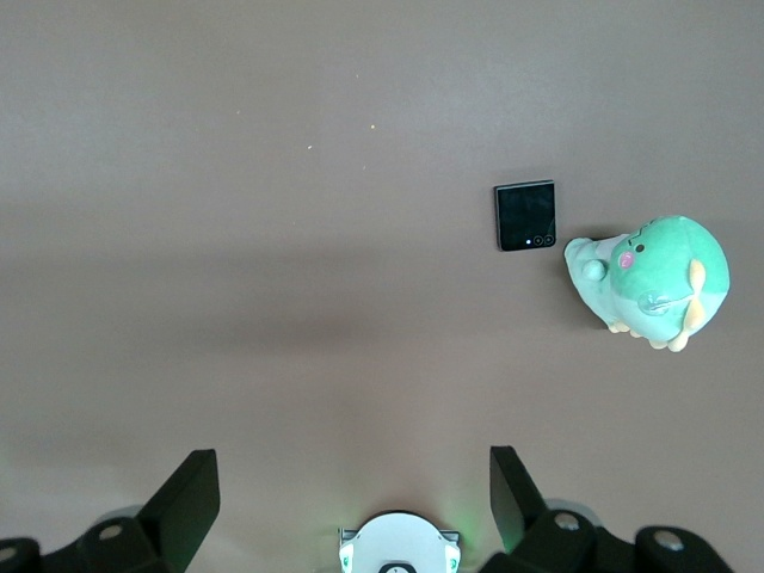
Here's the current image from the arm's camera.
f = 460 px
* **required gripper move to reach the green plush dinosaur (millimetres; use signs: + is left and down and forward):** [-267, -36, 268]
